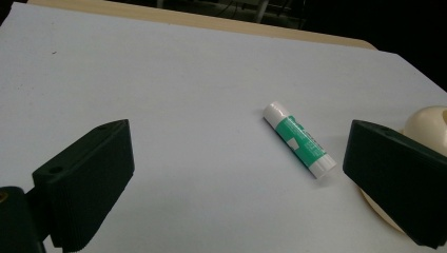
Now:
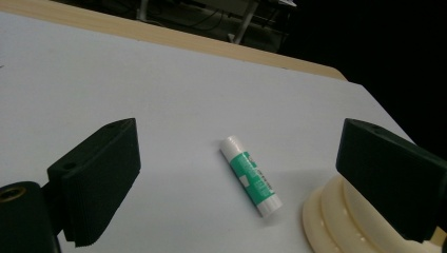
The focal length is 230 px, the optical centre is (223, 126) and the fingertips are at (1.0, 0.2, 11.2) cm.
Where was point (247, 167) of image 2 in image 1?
[294, 129]
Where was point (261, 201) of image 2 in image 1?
[314, 162]
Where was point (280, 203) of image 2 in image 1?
[334, 162]
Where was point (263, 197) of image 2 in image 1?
[315, 157]
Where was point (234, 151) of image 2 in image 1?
[278, 116]
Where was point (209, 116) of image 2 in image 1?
[247, 87]
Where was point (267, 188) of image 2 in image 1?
[318, 148]
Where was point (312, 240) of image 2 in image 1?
[369, 200]
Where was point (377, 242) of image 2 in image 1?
out of view
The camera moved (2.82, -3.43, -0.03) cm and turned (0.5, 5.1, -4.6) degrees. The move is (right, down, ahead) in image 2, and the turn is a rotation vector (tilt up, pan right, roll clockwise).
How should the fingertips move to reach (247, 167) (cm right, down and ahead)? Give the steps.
Match in image 1: (294, 129)
Lens distortion: small
Corrected for the turn = (294, 129) rotated by (-0.5, -5.1, 4.6) degrees = (272, 136)
Shift in y = 136 - 167 = -31 px
Pixels from centre = 136 - 126 = 10 px
Depth = (focal length * move down - pixels from centre * move ahead) / shift = (230 * (-3.43) - 10 * (-0.03)) / (-31) = (-788.9 - (-0.3)) / (-31) = -788.6 / (-31) = 25.4 cm
Right of the camera = (x - centre x) * depth / focal length = (247 - 223) * 25.4 / 230 = 2.7 cm
Down from the camera = (y - centre y) * depth / focal length = (167 - 126) * 25.4 / 230 = 4.5 cm
Offset = (right, down, depth) - fingertips = (2.7, 4.5, 25.4) - (1.0, 0.2, 11.2) = (1.7, 4.3, 14.2) cm
Would closing now pinch that exact spot? no
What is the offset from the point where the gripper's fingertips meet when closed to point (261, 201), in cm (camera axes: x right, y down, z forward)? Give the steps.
Match in image 1: (314, 162)
Lens distortion: small
Corrected for the turn = (314, 162) rotated by (-0.5, -5.1, 4.6) degrees = (288, 169)
Shift in y = 169 - 201 = -32 px
Pixels from centre = 169 - 126 = 43 px
Depth = (focal length * move down - pixels from centre * move ahead) / shift = (230 * (-3.43) - 43 * (-0.03)) / (-32) = (-788.9 - (-1.29)) / (-32) = -787.61 / (-32) = 24.6 cm
Right of the camera = (x - centre x) * depth / focal length = (261 - 223) * 24.6 / 230 = 4.1 cm
Down from the camera = (y - centre y) * depth / focal length = (201 - 126) * 24.6 / 230 = 8.0 cm
Offset = (right, down, depth) - fingertips = (4.1, 8.0, 24.6) - (1.0, 0.2, 11.2) = (3.1, 7.8, 13.4) cm
Would closing now pinch that exact spot? no
